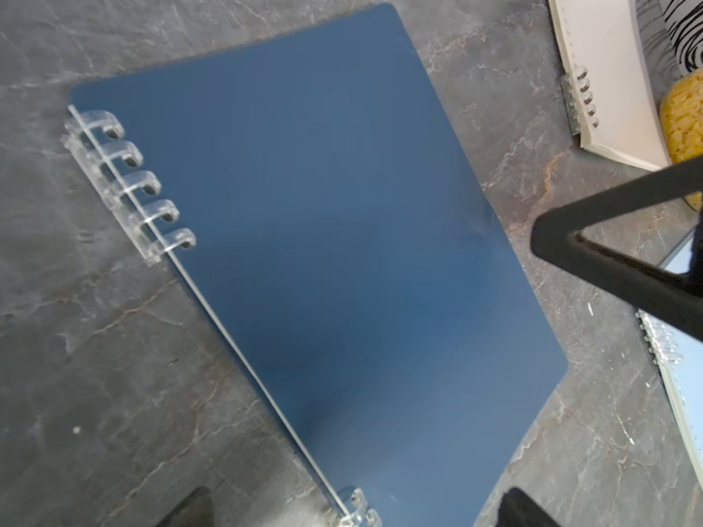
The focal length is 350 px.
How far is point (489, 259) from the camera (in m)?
0.196
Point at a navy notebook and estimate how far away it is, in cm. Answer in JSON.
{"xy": [274, 162], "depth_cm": 14.1}
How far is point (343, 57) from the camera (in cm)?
16.7
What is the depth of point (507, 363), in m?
0.190
